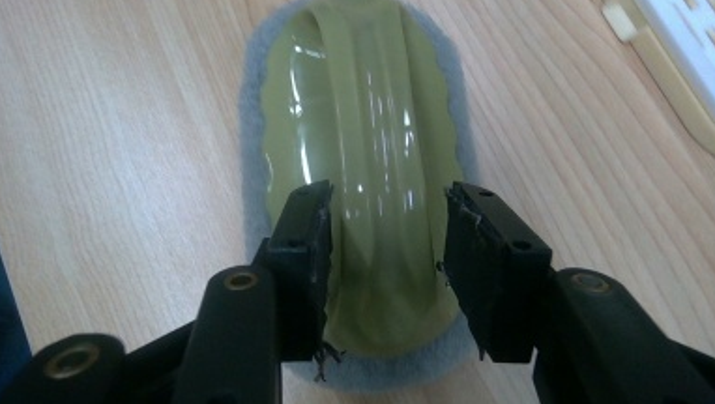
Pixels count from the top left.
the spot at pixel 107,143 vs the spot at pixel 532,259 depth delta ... 0.078 metres
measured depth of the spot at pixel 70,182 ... 0.147 metres
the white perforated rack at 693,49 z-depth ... 0.162 metres
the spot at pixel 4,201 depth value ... 0.144 metres
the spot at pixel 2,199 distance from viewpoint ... 0.144 metres
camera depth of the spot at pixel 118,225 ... 0.146 metres
